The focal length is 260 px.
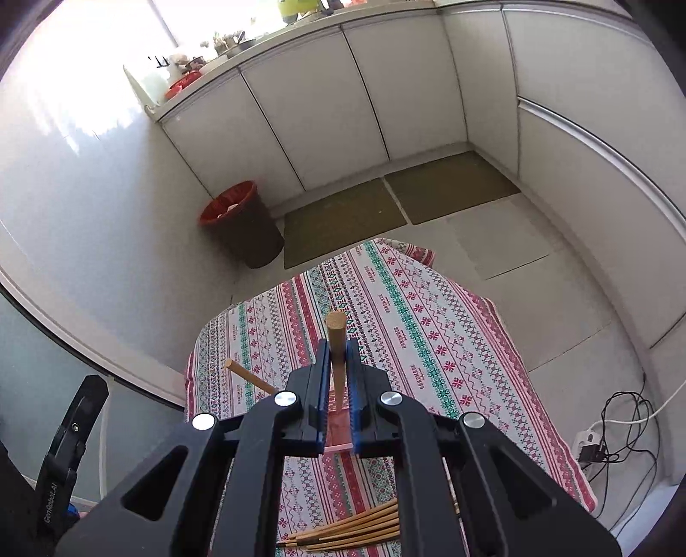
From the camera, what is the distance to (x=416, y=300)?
436mm

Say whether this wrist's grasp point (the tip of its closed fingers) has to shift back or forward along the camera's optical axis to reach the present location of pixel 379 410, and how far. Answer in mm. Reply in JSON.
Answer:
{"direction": "back", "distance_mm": 54}

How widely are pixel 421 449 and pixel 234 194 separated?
1.14m

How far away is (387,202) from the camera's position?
103.7 centimetres

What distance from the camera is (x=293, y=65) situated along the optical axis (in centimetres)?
70.2

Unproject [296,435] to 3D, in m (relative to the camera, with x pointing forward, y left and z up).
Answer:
(0.067, 0.012, -0.044)

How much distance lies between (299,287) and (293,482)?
0.36m

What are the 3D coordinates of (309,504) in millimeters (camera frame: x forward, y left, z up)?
(283, 43, -321)

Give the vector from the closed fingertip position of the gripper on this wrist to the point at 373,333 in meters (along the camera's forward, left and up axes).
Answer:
(0.296, -0.056, -0.047)

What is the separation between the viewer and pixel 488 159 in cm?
93.9

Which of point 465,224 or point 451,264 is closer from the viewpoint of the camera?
point 451,264

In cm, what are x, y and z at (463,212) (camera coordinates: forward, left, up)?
(86.0, -45.4, 25.6)

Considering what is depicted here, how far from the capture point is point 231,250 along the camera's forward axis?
1.02 meters

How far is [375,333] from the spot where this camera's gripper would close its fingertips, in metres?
0.30

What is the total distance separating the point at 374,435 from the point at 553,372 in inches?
26.17

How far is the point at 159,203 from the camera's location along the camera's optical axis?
0.72m

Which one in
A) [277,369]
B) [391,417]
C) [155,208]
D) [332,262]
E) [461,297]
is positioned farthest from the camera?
[155,208]

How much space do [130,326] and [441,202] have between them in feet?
3.60

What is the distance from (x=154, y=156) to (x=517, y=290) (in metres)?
1.29

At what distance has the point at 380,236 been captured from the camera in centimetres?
93.7

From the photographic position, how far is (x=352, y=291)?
1.591 ft

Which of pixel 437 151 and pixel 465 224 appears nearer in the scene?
pixel 465 224

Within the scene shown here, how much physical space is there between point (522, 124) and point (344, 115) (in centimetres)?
66.3

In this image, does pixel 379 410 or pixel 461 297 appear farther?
pixel 461 297

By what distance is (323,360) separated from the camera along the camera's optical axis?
10.3 cm

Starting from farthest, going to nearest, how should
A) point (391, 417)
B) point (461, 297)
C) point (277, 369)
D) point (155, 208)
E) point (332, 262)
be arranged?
point (155, 208) → point (332, 262) → point (277, 369) → point (461, 297) → point (391, 417)

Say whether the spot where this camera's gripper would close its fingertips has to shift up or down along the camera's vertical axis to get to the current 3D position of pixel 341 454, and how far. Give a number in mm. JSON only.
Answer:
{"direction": "down", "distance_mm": 209}
